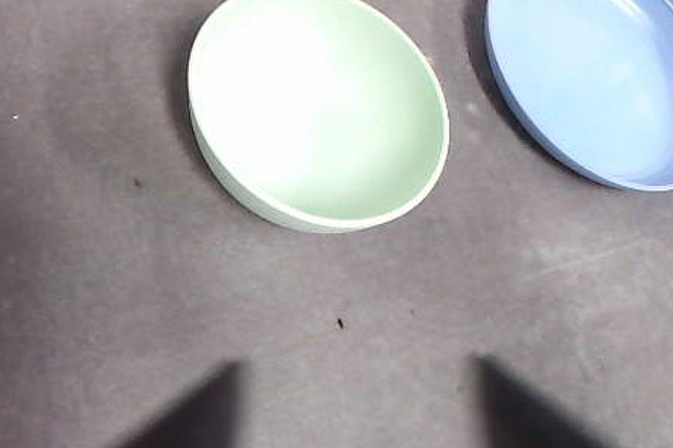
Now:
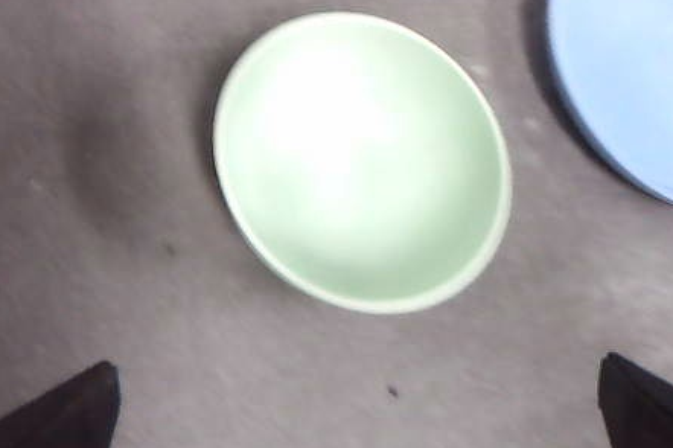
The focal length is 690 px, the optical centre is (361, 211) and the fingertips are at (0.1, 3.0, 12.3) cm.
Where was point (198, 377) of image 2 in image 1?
[158, 294]
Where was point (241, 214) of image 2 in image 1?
[204, 136]
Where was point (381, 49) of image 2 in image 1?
[339, 19]
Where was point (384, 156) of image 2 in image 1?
[339, 117]
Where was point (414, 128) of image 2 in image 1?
[367, 94]
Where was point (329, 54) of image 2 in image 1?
[292, 19]
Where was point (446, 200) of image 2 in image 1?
[394, 154]
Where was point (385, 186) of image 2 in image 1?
[339, 142]
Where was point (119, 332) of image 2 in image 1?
[86, 250]
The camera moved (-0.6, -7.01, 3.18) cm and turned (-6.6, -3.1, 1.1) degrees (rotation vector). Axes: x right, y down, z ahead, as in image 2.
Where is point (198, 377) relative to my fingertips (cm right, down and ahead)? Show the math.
In image 1: (158, 294)
Lens distortion: small
With the camera's turn undone = (158, 294) rotated by (6.6, 3.1, -1.1) degrees = (200, 217)
Disparity in y = 217 − 377 = -160 px
Pixels from centre = 217 − 211 = 6 px
Depth = (focal length × move down − pixels from centre × move ahead) / disparity = (690 × (-7.01) − 6 × 3.18) / (-160) = (-4836.9 − 19.08) / (-160) = -4855.98 / (-160) = 30.3 cm
Right of the camera = (x − centre x) × depth / focal length = (198 − 361) × 30.3 / 690 = -7.2 cm
Down from the camera = (y − centre y) × depth / focal length = (377 − 211) × 30.3 / 690 = 7.3 cm
Offset = (right, down, depth) − fingertips = (-7.2, 7.3, 30.3) − (0.1, 3.0, 12.3) = (-7.3, 4.3, 18.0) cm
Is that point where the fingertips would close? no
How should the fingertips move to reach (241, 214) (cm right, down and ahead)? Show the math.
In image 1: (204, 136)
Lens distortion: small
With the camera's turn undone = (204, 136) rotated by (6.6, 3.1, -1.1) degrees = (238, 58)
Disparity in y = 58 − 214 = -156 px
Pixels from centre = 58 − 211 = -153 px
Depth = (focal length × move down − pixels from centre × move ahead) / disparity = (690 × (-7.01) − (-153) × 3.18) / (-156) = (-4836.9 − (-486.54)) / (-156) = -4350.36 / (-156) = 27.9 cm
Right of the camera = (x − centre x) × depth / focal length = (241 − 361) × 27.9 / 690 = -4.9 cm
Down from the camera = (y − centre y) × depth / focal length = (214 − 211) × 27.9 / 690 = 0.1 cm
Offset = (right, down, depth) − fingertips = (-4.9, 0.1, 27.9) − (0.1, 3.0, 12.3) = (-5.0, -2.9, 15.6) cm
Is that point where the fingertips would close? no
